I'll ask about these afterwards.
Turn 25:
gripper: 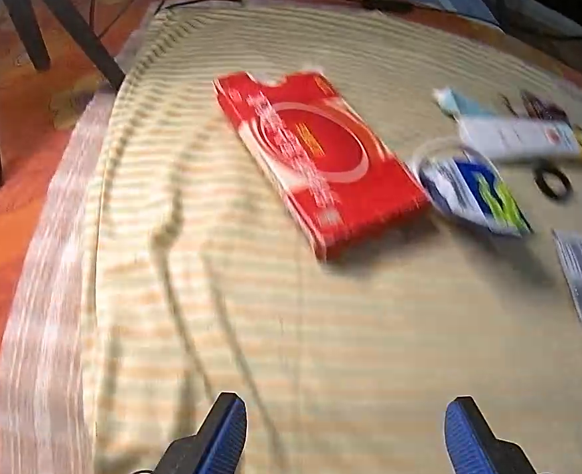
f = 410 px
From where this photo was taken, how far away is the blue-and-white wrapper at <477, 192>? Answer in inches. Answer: Depth: 9 inches.
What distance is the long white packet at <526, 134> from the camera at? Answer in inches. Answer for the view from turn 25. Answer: About 12 inches from the camera.
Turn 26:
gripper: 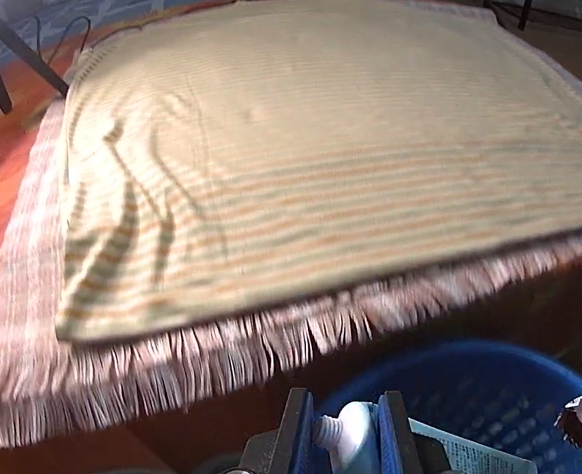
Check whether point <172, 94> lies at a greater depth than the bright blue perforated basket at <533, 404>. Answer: Yes
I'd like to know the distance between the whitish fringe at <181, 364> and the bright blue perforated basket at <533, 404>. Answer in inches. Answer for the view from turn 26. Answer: Close to 10 inches.
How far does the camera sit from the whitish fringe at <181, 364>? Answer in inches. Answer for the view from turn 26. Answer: Its depth is about 7 inches.
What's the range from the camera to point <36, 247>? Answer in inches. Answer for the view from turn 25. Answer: 8 inches or so.
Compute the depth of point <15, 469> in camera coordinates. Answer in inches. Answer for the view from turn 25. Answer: The depth is 6 inches.
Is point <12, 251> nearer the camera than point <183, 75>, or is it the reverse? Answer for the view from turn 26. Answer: Point <12, 251> is nearer the lens.
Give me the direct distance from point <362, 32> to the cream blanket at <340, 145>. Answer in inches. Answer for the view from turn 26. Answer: It comes to 10 inches.
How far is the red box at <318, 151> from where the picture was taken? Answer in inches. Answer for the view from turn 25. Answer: 9 inches from the camera.
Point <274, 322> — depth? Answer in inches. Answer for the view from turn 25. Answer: Roughly 8 inches.
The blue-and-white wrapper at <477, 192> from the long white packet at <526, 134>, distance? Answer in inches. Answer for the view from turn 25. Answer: Close to 4 inches.
